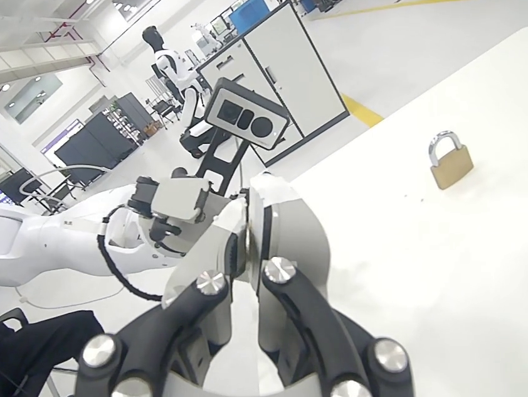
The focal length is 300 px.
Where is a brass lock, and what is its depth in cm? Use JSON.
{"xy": [447, 169], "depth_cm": 33.4}
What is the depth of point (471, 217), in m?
0.30
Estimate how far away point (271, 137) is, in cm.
25.5
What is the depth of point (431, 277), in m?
0.28
